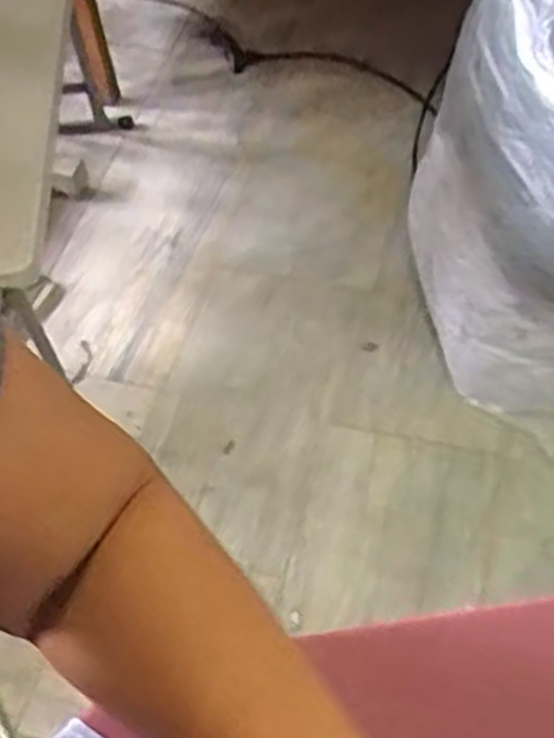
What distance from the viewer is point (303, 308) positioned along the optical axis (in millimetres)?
1606

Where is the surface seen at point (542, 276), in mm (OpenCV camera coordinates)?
(386, -126, 1280)

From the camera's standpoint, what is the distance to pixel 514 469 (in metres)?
1.392

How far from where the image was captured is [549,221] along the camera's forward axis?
1.216m

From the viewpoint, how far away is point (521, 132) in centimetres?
118.5

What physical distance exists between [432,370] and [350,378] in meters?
0.142

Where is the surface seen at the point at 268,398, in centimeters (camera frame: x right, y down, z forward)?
(-1.3, 5.9, 151.8)

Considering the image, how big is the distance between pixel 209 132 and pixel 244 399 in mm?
632

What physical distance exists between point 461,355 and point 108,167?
80.3 centimetres

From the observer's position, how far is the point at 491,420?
1.445 meters

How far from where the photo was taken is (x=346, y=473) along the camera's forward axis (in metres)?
1.382

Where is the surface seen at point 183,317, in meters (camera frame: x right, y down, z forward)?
(-0.164, -0.079, 1.614)

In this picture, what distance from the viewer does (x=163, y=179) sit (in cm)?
187.9

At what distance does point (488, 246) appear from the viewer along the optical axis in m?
1.355

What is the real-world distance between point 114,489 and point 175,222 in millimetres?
1517

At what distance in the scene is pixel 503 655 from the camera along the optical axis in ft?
1.078

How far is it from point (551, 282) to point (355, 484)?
0.417m

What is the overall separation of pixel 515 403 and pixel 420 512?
0.287 metres
